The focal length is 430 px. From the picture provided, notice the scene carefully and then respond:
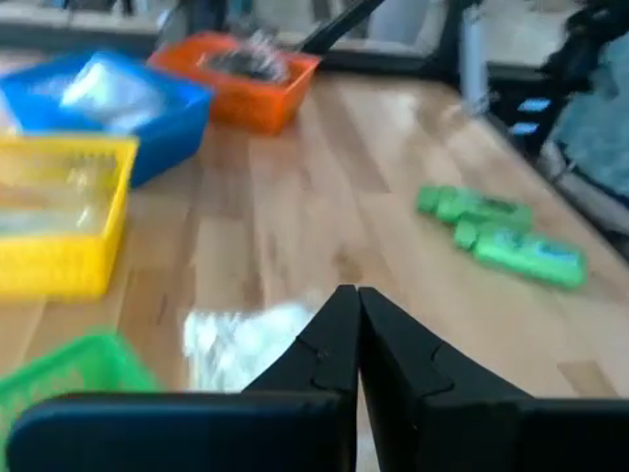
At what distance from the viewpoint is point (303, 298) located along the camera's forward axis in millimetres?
289

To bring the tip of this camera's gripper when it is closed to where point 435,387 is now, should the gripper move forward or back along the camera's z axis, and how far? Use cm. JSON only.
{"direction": "back", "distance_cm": 5.0}

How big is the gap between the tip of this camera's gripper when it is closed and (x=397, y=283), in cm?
21.1

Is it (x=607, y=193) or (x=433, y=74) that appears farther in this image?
(x=607, y=193)

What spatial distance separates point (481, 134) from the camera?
0.55m

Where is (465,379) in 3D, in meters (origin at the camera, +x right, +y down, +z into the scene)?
(0.022, 0.021, 0.061)

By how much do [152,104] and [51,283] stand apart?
194mm

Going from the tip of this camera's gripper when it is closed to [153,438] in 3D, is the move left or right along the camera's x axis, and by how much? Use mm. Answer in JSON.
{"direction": "left", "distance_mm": 24}

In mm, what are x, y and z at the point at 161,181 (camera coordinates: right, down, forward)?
(-133, -47, 372)

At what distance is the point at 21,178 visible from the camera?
11.46 inches

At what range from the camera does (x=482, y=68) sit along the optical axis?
61.7cm

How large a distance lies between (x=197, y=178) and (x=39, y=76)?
16.8cm

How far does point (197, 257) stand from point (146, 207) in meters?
0.07

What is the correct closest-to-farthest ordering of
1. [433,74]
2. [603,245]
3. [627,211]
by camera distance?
[603,245]
[433,74]
[627,211]

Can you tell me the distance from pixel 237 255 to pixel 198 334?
7.6 centimetres

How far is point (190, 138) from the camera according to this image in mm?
388

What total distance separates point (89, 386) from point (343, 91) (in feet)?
1.68

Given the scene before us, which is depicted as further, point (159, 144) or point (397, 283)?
point (159, 144)

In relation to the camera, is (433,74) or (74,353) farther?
(433,74)

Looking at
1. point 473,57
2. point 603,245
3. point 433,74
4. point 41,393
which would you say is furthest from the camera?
point 433,74

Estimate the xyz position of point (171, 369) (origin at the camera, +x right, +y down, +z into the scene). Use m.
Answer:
(-0.080, 0.074, 0.236)

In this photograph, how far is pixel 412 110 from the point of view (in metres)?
0.57

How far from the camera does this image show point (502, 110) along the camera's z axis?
0.72m

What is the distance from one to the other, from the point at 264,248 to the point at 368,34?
560 mm

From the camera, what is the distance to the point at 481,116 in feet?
1.96

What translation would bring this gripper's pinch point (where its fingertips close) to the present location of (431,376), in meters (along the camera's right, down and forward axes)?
(0.006, 0.001, -0.047)

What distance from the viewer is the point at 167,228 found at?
326 millimetres
